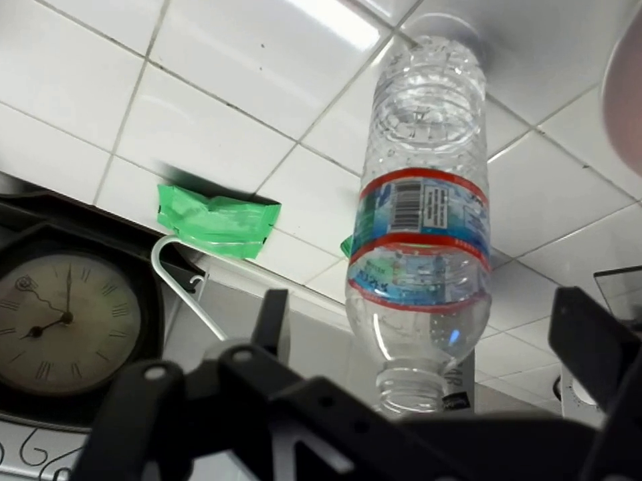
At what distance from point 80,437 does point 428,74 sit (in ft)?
1.295

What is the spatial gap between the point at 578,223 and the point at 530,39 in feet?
0.579

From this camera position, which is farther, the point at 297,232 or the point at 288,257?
the point at 288,257

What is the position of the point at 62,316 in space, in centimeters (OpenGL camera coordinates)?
(-22.3, -6.6, -42.8)

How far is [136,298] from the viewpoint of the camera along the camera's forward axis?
0.466 m

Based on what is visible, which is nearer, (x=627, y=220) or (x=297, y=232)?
(x=627, y=220)

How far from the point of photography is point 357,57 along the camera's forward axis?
0.954 feet

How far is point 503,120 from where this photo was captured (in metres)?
0.310

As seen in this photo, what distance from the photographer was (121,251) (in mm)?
471

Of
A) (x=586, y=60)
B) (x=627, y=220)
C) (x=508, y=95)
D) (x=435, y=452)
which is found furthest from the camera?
(x=627, y=220)

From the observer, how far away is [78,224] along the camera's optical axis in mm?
461

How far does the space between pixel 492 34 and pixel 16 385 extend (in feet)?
1.362

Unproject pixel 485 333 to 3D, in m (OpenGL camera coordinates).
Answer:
(0.195, -0.111, -0.578)

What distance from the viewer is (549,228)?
0.392 meters

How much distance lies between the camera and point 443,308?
17.5 cm

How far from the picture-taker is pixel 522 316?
527 millimetres

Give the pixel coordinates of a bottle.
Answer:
(421, 228)

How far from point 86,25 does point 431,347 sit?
284mm

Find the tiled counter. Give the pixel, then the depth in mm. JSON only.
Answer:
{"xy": [220, 100], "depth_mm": 338}
